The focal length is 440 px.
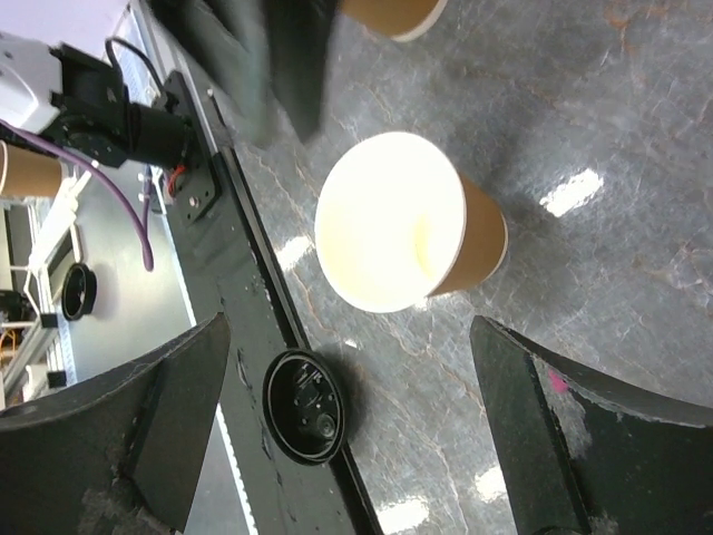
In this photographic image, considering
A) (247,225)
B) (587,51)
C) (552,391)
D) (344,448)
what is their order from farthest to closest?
(247,225) > (344,448) > (587,51) > (552,391)

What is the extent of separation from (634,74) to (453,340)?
181mm

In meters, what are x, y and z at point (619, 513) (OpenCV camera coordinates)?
(0.043, 0.039, 0.069)

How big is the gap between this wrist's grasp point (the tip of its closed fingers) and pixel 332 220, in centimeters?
9.9

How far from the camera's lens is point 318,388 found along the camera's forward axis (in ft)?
1.158

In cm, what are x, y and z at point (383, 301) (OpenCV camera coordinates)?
(1.4, 1.6, 21.5)

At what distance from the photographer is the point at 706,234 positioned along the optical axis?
20.6 cm

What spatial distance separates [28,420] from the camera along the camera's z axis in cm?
6.8

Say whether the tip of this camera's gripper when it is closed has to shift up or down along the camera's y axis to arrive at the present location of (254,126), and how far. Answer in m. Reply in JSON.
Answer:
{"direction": "up", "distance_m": 0.082}

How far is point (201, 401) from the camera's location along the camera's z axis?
0.123 metres

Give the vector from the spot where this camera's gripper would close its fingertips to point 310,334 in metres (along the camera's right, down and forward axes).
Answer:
(-0.035, 0.035, 0.219)

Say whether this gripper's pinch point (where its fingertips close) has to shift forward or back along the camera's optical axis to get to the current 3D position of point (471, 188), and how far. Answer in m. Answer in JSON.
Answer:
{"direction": "forward", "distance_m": 0.064}

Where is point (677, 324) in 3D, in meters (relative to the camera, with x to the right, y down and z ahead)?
(0.158, 0.028, 0.211)

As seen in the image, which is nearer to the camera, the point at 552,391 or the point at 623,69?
the point at 552,391

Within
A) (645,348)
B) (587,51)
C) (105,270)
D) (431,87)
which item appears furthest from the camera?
(105,270)

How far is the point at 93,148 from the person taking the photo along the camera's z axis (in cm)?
40.9

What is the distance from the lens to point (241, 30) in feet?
0.564

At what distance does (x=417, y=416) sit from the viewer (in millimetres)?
299

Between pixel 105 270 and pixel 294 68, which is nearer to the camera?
pixel 294 68

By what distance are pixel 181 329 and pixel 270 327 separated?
15.4 cm

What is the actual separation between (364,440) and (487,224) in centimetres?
19.4

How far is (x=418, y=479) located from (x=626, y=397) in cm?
24.7

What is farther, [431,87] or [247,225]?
[247,225]

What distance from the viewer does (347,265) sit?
234 mm

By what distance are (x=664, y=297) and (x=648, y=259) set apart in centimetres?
2.0

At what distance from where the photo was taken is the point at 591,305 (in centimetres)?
23.5

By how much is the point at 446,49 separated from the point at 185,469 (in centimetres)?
29.8
